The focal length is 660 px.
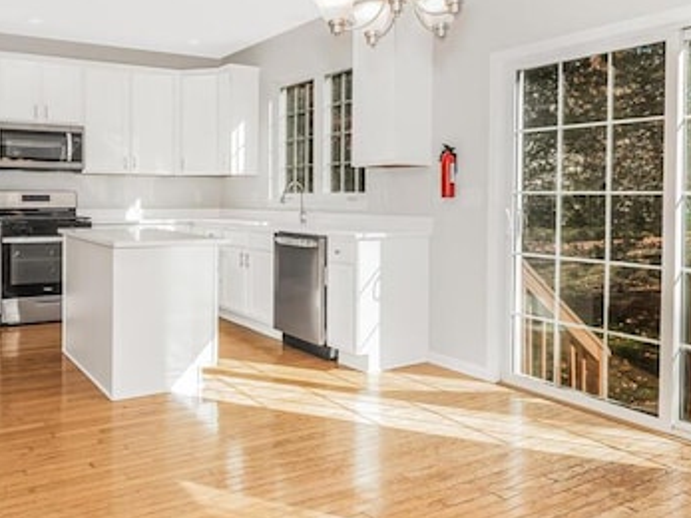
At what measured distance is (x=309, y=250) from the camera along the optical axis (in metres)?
4.76

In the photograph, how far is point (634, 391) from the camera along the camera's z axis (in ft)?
12.4

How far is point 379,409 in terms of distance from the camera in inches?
149

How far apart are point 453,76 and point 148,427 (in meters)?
2.93

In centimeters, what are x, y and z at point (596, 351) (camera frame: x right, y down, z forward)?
(135, 50, 394)

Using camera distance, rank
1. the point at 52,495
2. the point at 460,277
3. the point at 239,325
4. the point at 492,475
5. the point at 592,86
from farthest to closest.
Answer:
the point at 239,325
the point at 460,277
the point at 592,86
the point at 492,475
the point at 52,495

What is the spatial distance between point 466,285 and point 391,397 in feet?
3.12

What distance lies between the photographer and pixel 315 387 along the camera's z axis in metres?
4.16

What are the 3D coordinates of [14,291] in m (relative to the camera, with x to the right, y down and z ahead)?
(-2.88, 0.29, 5.48)

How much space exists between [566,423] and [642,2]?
2.17 meters

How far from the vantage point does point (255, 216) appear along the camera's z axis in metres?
6.62

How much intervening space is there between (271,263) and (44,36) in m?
3.34

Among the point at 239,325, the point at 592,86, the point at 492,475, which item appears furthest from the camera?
the point at 239,325

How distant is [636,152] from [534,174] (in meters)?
0.64

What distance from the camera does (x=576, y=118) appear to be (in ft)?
12.9

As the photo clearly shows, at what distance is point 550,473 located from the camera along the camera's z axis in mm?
3063

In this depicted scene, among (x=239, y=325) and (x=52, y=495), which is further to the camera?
(x=239, y=325)

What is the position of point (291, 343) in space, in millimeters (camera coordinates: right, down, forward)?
(-434, 644, 5166)

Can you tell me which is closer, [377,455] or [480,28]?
[377,455]

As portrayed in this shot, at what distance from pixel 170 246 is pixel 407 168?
192 centimetres

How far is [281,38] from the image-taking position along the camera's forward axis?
20.7 feet

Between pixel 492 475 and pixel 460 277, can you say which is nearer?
pixel 492 475

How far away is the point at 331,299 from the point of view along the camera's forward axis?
4663 millimetres
